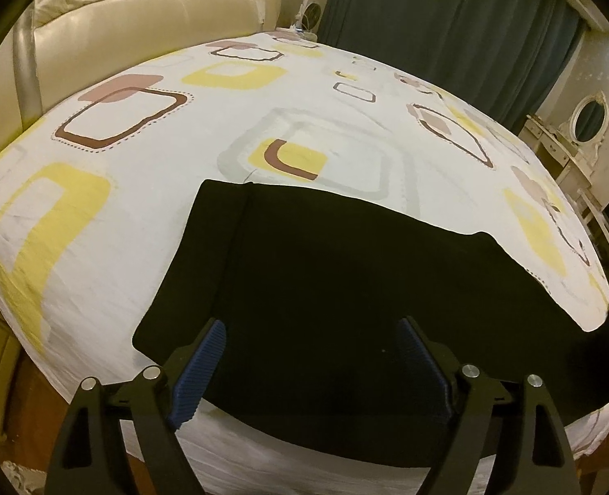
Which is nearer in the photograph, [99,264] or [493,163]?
[99,264]

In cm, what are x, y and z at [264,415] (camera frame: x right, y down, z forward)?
(-2.1, 8.5, 10.5)

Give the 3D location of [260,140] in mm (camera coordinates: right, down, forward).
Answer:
(-58, -143, 310)

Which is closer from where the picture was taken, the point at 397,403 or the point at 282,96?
the point at 397,403

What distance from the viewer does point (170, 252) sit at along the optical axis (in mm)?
184

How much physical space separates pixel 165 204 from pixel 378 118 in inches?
16.91

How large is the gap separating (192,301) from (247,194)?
0.306 feet

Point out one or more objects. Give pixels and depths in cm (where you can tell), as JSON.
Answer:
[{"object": "patterned bed sheet", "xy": [145, 209], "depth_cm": 20.4}, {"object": "oval mirror", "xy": [587, 119]}]

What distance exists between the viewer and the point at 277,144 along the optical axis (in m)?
0.309

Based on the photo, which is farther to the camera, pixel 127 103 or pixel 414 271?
pixel 127 103

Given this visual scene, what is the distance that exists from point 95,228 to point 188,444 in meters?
0.201

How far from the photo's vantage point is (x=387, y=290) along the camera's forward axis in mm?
165

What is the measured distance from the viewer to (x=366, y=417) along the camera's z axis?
0.112 metres

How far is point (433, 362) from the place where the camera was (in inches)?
2.77

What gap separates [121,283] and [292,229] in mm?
142

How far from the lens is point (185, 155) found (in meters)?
0.264

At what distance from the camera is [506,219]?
1.139 feet

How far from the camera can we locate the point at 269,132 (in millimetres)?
327
